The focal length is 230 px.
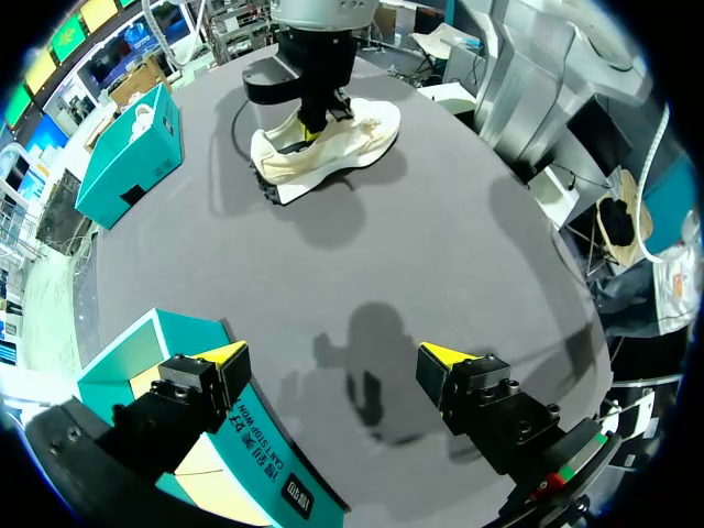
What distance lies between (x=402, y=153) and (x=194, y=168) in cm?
44.2

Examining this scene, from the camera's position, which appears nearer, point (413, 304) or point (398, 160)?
point (413, 304)

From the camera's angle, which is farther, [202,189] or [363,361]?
[202,189]

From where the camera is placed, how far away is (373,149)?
361 mm

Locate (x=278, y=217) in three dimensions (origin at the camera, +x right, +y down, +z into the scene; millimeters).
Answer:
(-104, -73, 356)

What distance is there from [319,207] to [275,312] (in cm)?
17.4

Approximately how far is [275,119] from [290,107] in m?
0.054

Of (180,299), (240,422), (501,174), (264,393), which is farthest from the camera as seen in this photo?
(501,174)

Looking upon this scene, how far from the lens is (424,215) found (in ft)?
1.139

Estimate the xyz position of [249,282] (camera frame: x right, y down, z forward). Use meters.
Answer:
(-0.141, 0.028, 0.325)

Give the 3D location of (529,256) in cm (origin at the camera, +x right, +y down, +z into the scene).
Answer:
(32.9, -1.1, 31.7)

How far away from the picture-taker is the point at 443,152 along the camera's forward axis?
388 mm

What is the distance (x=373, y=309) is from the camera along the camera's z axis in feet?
1.007

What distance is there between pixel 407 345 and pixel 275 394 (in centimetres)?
19.3

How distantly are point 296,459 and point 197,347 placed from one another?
0.206 meters

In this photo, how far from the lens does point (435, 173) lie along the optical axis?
37.2cm

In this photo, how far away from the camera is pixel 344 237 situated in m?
0.341

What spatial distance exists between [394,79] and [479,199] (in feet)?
1.379

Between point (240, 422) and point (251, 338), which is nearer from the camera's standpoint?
point (240, 422)

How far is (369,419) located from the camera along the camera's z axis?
26.0 cm

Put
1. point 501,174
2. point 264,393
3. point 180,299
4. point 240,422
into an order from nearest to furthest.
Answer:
point 240,422
point 264,393
point 180,299
point 501,174

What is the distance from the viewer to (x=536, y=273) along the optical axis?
307 mm

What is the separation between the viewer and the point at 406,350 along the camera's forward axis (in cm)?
28.8
